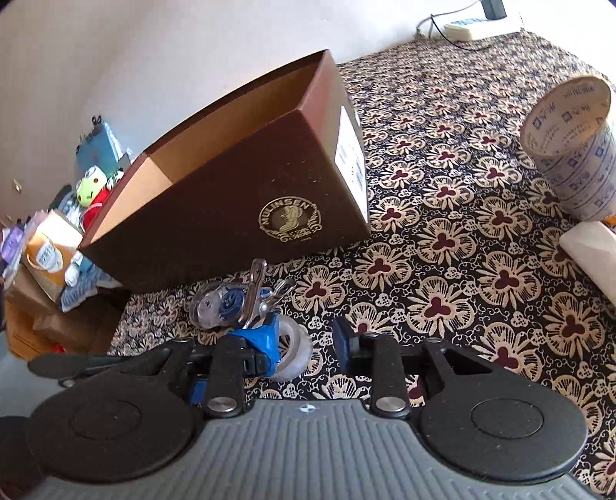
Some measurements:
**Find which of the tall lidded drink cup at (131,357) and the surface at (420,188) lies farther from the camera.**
not in this picture

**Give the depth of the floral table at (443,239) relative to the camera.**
0.176 meters

